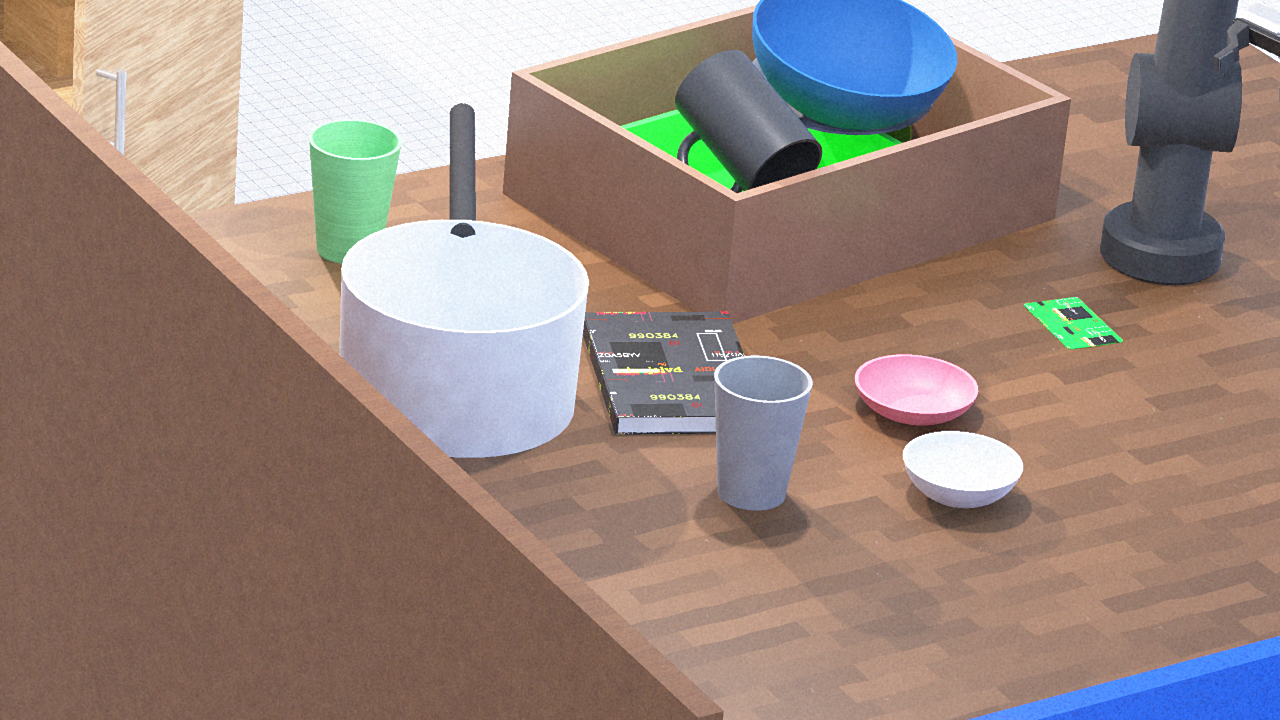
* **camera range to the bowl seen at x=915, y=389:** 3.93 meters
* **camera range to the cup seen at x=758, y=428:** 3.69 meters
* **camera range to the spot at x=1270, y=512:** 3.80 meters
